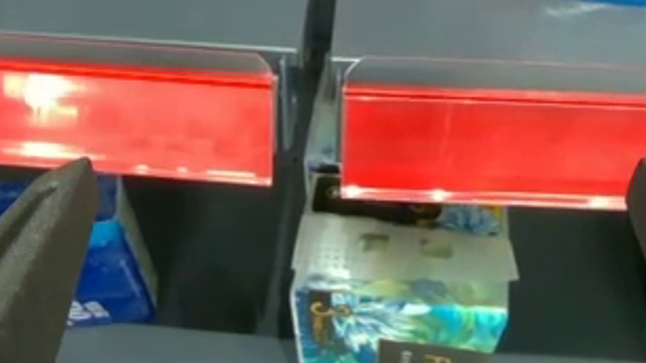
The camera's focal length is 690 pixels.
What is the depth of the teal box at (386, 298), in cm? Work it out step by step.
Actual size ≈ 12.8 cm
Edges: (293, 280), (504, 322)
Apparent size = √((504 − 293)² + (322 − 280)²) = 215 px
Depth = focal length × actual size / apparent size = 690 × 12.8 / 215 = 41.1 cm
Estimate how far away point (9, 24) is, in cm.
24.5
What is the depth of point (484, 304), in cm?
40.3
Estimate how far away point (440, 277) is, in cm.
40.5
